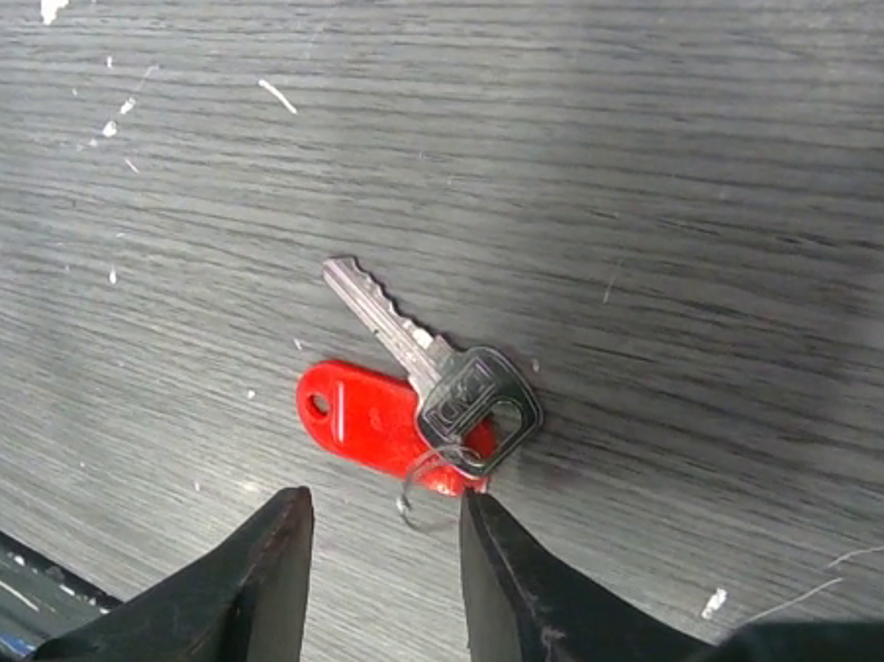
> What's the horizontal offset of the red-tagged key at pixel (436, 380) from the tool tip in this view? Round it.
right 1 cm
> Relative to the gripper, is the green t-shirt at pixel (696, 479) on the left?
This photo doesn't show any green t-shirt.
